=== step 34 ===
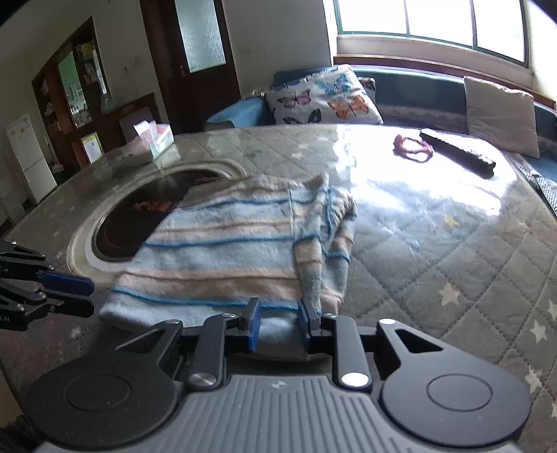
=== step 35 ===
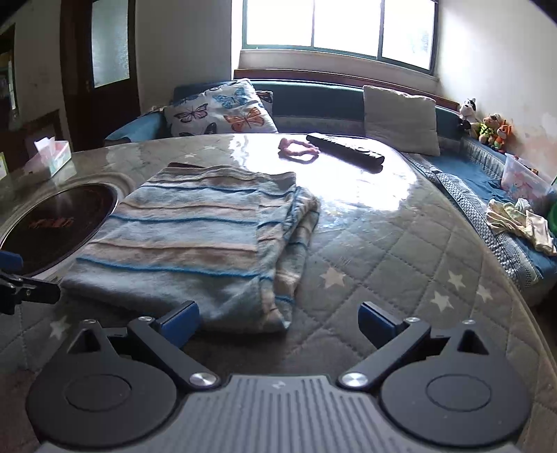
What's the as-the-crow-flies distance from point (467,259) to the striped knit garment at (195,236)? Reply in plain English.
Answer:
The segment joining point (467,259) and the striped knit garment at (195,236) has a length of 28.2 cm.
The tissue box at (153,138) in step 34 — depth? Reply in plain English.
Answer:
The depth of the tissue box at (153,138) in step 34 is 52.1 cm.
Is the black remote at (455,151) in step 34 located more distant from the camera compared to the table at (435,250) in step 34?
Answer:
yep
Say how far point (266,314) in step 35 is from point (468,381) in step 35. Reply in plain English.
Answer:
The distance separating point (266,314) in step 35 and point (468,381) in step 35 is roughly 12.2 cm.
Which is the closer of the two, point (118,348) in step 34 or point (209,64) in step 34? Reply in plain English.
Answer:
When point (118,348) in step 34 and point (209,64) in step 34 are compared by distance to the camera, the closer is point (118,348) in step 34.
